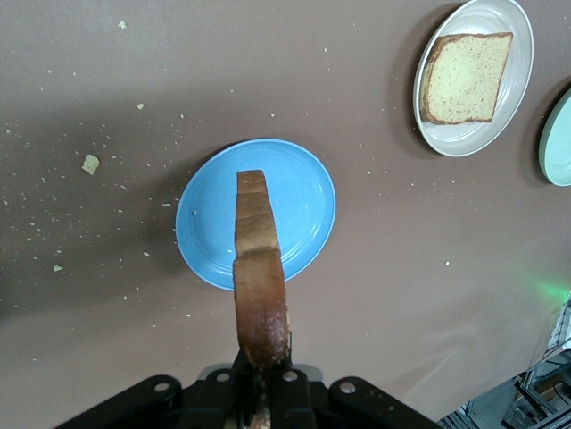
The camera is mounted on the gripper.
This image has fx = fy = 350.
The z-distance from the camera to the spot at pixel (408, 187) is 51.2 cm.
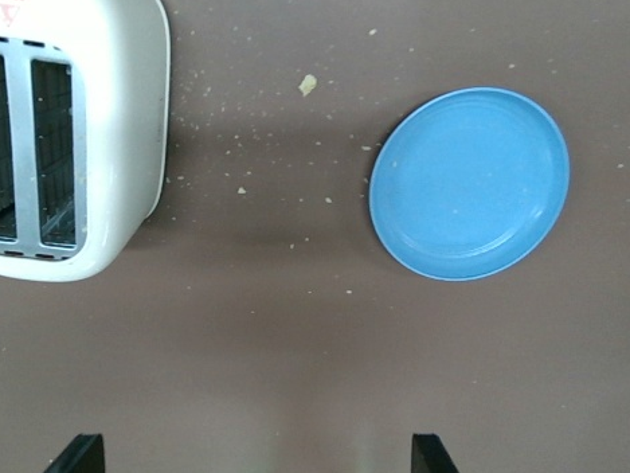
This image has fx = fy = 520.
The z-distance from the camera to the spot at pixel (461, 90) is 48.0 cm.
